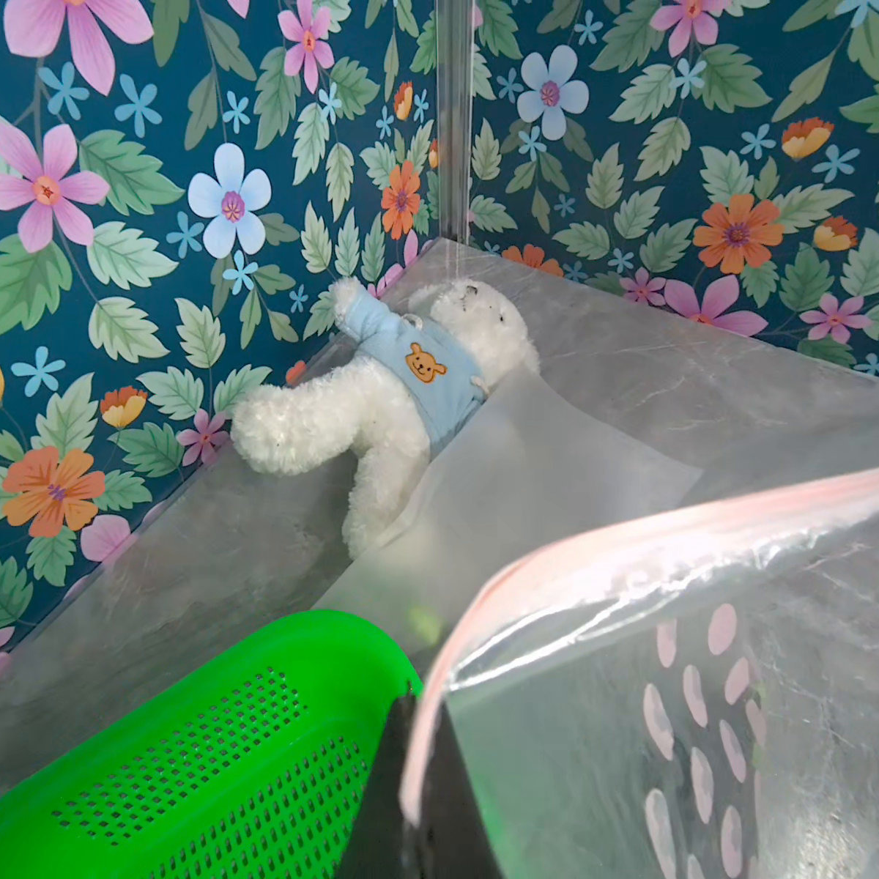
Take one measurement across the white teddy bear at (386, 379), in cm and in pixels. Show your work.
Real size ≈ 23.0 cm
Edge pixels: (300, 472), (478, 281)
Size in the image = √((478 - 300)² + (472 - 281)²) = 261 px
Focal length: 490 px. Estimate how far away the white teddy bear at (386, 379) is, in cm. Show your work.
Distance = focal length × real size / size in the image = 490 × 23.0 / 261 = 43.2 cm
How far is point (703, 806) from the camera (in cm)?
31.4
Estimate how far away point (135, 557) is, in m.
0.445
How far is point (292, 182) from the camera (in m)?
0.488
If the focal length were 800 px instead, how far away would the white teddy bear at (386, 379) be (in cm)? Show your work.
Distance = focal length × real size / size in the image = 800 × 23.0 / 261 = 70.5 cm
